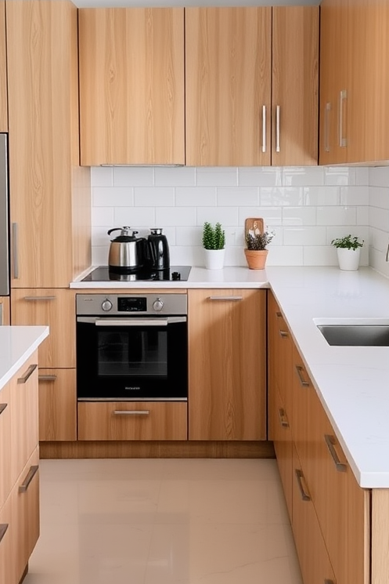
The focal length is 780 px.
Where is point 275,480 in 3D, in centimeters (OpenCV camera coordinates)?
(39, 88, 380)

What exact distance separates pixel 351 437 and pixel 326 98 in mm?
2538

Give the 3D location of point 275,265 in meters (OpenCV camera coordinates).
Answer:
(0.47, -0.16, 4.54)

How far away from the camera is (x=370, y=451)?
1570 mm

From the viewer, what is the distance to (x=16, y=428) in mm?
2536

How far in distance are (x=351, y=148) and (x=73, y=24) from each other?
1.66 meters

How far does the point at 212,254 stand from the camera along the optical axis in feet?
14.1

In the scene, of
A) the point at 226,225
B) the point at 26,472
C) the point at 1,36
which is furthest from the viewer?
the point at 226,225

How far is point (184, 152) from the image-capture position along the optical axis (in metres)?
4.07

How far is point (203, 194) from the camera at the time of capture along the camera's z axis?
14.7ft

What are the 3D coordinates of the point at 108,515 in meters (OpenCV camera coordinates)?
(-0.37, 0.94, 3.42)

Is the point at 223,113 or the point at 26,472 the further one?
the point at 223,113

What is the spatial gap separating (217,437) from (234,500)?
1.64ft

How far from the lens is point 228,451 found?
409 centimetres

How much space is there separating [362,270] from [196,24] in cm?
164

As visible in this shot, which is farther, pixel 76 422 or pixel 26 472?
pixel 76 422

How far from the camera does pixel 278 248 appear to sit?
4537 millimetres

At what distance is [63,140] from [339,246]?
1646 millimetres

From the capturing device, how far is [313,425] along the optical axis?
2300mm

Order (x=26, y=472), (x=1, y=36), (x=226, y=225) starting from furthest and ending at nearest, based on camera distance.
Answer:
1. (x=226, y=225)
2. (x=1, y=36)
3. (x=26, y=472)

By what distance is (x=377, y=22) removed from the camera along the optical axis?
2.46 meters

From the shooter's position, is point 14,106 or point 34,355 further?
point 14,106

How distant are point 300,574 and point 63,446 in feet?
5.32
